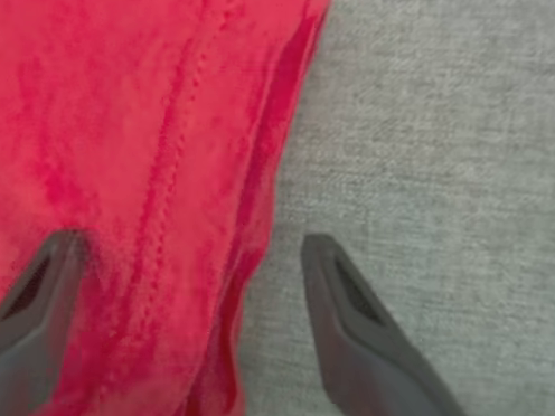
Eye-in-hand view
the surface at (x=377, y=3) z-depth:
110 millimetres
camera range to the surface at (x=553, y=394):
116 millimetres
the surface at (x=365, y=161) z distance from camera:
113 millimetres
